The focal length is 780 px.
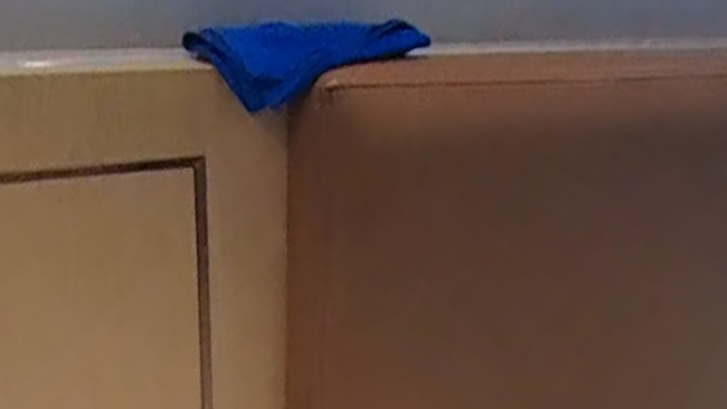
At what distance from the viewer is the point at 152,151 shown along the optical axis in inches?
19.78

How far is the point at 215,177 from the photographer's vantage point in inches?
20.61

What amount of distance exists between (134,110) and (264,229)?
0.407 ft

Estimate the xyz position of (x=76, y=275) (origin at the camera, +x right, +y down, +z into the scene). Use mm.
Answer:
(-189, 47, 512)

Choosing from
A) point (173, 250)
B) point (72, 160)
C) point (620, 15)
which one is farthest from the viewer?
point (620, 15)

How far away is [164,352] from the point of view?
557mm

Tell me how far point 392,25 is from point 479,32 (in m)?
0.341

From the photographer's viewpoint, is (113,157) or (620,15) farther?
(620,15)

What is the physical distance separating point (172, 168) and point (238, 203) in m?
0.052

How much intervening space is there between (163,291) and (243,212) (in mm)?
78

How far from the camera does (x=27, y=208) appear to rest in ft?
1.586

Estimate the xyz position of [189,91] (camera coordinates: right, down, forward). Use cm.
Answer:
(-11.1, -7.2, 49.6)

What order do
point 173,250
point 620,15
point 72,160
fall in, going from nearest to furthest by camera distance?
point 72,160 < point 173,250 < point 620,15

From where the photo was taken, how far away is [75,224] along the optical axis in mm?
500

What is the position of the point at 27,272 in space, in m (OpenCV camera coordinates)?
(-0.214, 0.043, 0.496)

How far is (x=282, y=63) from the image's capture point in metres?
0.525

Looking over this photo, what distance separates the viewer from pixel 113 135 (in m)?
0.490

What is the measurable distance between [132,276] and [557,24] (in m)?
0.472

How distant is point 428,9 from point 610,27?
296 mm

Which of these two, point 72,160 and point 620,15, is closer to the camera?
point 72,160

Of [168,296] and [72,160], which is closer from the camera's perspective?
[72,160]

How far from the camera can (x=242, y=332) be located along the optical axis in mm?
571

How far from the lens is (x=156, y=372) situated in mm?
559
